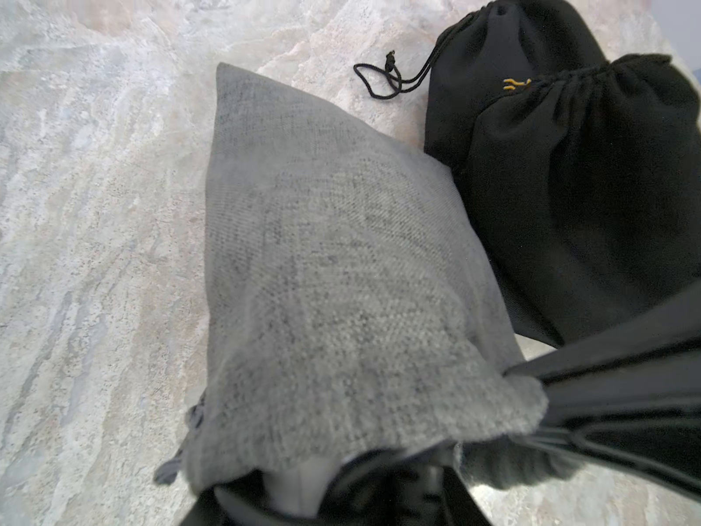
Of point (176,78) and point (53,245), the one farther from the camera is point (176,78).
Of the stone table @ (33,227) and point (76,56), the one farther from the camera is point (76,56).
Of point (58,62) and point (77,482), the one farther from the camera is point (58,62).
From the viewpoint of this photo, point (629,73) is 7.2 inches away.
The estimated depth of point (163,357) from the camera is 7.8 inches.
